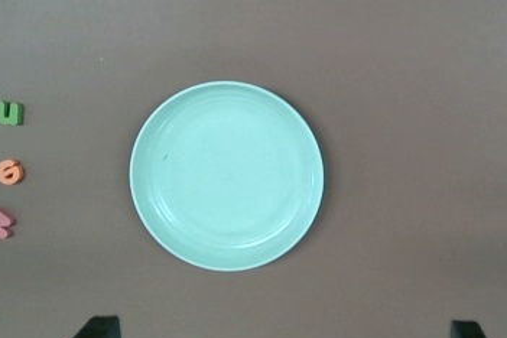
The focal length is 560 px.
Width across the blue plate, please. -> 0.198 m.
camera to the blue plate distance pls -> 0.590 m.
